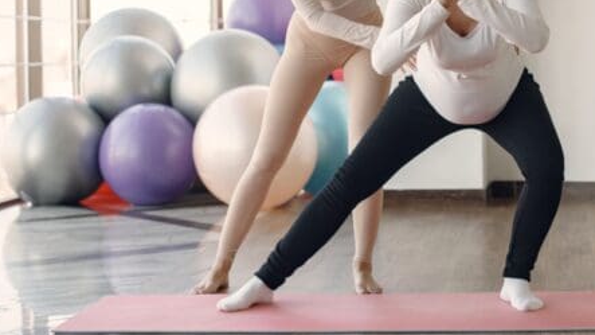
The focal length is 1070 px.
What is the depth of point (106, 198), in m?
5.402
